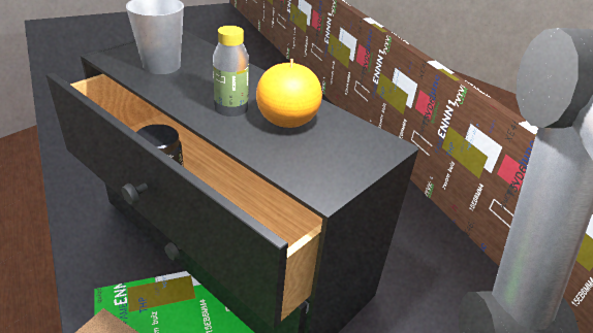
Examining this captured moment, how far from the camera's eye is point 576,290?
71.2 centimetres

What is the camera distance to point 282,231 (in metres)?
0.66

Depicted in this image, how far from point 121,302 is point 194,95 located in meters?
0.34

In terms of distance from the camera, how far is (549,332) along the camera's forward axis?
0.52 meters

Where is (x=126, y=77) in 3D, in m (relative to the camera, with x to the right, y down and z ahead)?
(-0.245, -0.128, 0.679)

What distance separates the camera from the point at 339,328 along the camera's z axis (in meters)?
0.70

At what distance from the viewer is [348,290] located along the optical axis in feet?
2.13

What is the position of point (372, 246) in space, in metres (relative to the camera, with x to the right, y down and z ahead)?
(0.103, 0.110, 0.637)

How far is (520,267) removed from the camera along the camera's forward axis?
0.50 meters

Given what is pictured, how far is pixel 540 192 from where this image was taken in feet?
1.53

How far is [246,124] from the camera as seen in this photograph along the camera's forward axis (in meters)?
0.61

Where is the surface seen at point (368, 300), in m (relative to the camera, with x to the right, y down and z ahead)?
(0.116, 0.217, 0.754)

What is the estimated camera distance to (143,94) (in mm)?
646

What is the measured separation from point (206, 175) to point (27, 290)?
1.45 metres
